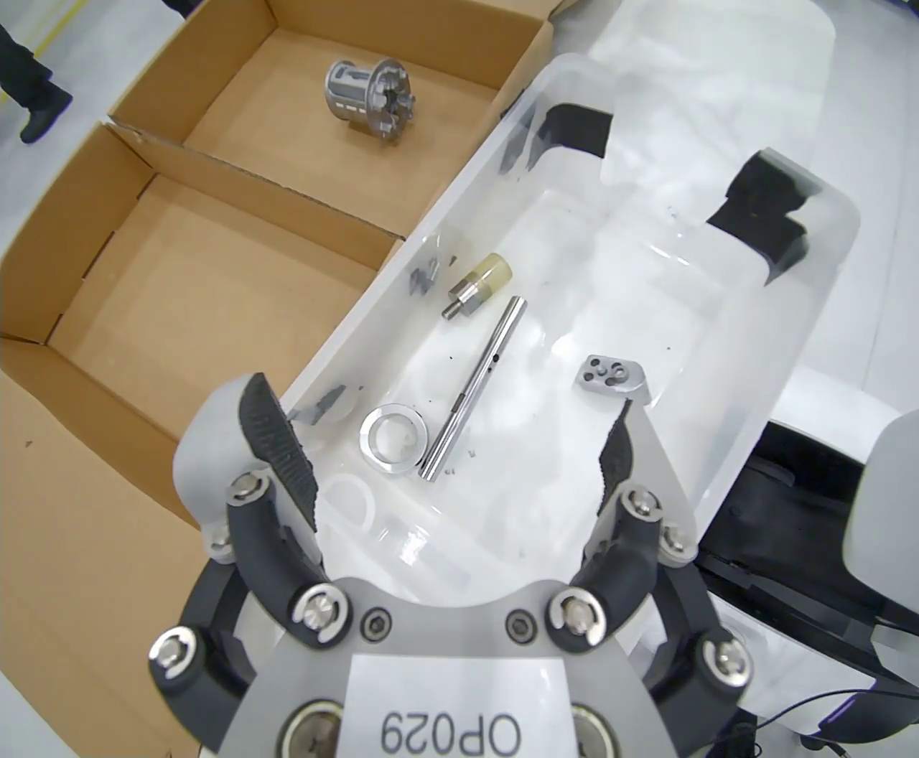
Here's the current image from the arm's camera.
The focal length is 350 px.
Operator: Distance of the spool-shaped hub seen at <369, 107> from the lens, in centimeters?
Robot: It's about 26.5 cm away.
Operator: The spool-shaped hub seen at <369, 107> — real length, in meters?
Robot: Somewhere around 0.077 m.
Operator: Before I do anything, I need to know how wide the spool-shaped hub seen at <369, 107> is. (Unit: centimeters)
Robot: Just about 5.2 cm.
